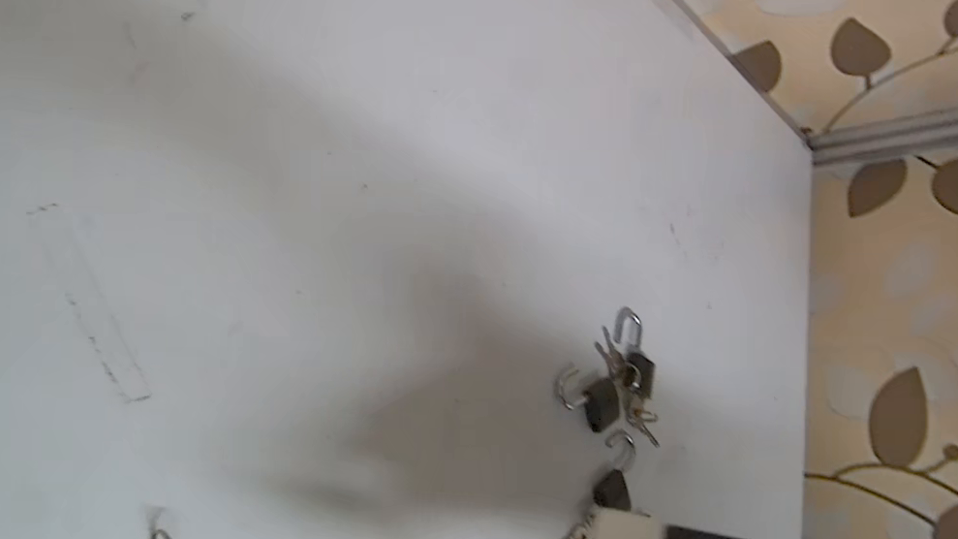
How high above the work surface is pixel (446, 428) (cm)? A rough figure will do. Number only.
0

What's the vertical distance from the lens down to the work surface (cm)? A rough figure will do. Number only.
31

